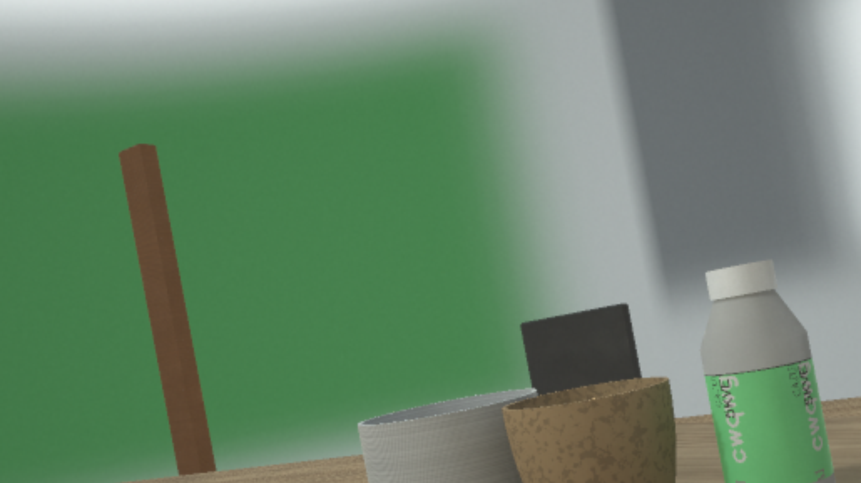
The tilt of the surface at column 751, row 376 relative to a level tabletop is 89 deg.
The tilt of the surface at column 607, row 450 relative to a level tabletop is 83 deg.
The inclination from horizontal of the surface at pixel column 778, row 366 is 89 deg.
